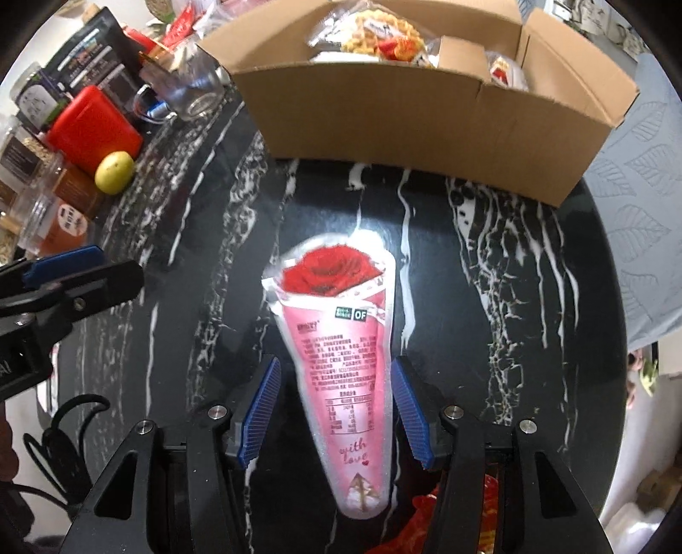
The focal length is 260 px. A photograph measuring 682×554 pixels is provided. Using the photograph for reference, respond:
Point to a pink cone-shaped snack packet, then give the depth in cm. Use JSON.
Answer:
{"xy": [341, 362], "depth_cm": 12.5}

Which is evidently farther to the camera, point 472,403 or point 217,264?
point 217,264

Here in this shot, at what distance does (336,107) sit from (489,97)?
3.32 inches

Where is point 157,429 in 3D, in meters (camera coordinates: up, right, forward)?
(-0.046, -0.059, 0.063)

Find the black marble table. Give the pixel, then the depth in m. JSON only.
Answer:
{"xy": [469, 298], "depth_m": 0.132}

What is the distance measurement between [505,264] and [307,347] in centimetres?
12.5

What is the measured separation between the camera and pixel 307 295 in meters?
0.138

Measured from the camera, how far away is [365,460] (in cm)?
11.0

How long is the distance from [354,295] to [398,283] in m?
0.027

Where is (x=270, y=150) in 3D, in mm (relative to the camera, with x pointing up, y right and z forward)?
(111, -52, 181)

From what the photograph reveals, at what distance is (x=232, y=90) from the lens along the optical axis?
260mm

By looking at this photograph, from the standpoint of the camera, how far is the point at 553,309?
0.392 ft

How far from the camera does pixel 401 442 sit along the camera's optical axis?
0.116 metres

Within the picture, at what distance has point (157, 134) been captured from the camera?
26.8 centimetres

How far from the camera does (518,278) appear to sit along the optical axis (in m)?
0.130

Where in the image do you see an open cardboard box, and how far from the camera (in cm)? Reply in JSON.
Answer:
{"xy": [426, 128], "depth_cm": 12.1}

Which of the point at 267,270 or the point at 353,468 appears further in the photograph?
the point at 267,270

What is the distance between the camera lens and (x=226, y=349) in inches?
5.86

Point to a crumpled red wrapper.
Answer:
(422, 512)

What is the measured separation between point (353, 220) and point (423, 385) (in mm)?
107

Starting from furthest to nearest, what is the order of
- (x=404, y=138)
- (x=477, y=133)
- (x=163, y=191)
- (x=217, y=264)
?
(x=163, y=191)
(x=217, y=264)
(x=404, y=138)
(x=477, y=133)
